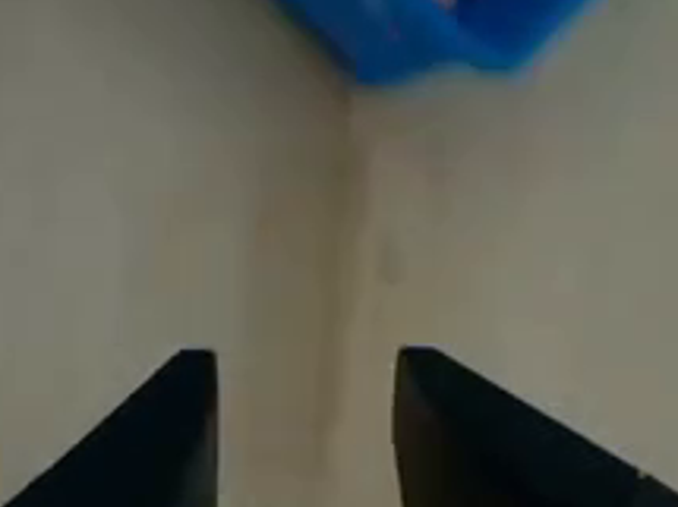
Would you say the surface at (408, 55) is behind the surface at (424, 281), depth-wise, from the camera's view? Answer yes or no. No.
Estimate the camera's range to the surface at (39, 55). 20.9 cm.
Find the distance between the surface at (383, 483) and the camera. 21.4 cm.
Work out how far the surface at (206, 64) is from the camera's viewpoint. 22.0 cm.
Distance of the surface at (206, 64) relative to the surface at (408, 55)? 5.1 cm.
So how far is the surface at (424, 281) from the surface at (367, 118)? 3.8 cm.
